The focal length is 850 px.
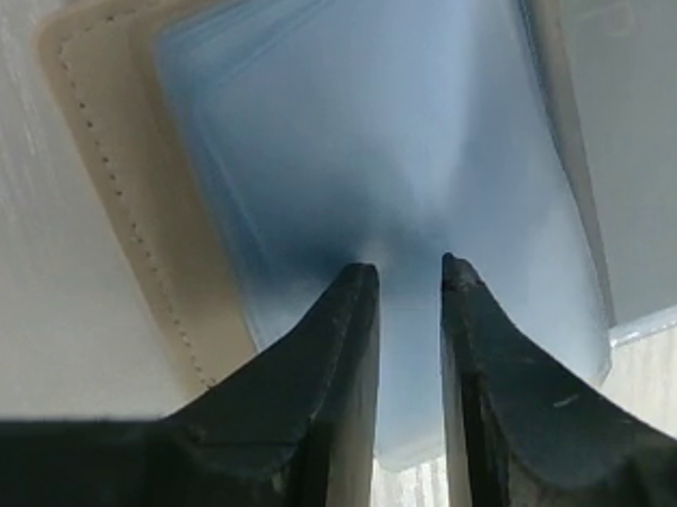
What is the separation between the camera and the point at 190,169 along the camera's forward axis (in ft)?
0.44

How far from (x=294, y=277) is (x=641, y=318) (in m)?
0.08

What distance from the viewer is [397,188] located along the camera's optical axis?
0.14 m

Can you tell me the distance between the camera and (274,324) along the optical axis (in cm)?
14.9

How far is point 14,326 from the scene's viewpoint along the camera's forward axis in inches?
5.36

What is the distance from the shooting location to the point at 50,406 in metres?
0.14

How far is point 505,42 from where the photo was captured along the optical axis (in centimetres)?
14.1

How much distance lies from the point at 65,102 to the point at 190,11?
2.2 centimetres

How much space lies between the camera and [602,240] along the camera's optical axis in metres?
0.17

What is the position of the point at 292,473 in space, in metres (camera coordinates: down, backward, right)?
(0.014, -0.056, -0.003)

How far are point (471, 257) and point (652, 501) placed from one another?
125 millimetres

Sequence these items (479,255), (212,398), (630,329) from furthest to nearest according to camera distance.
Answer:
1. (630,329)
2. (479,255)
3. (212,398)

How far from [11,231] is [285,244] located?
4.2cm

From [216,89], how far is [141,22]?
15 millimetres

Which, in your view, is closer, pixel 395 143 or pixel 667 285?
pixel 395 143

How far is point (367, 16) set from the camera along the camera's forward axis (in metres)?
0.13

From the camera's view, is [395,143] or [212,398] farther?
[395,143]

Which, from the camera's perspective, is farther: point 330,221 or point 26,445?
point 330,221

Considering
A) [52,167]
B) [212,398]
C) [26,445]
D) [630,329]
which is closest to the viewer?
[26,445]

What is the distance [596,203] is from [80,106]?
9.6 cm

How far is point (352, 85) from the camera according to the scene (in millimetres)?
135

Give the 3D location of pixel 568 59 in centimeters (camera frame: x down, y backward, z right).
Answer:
(-3.5, -14.5, 4.1)

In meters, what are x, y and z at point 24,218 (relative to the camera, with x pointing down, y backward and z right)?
(-0.005, -0.130, -0.047)
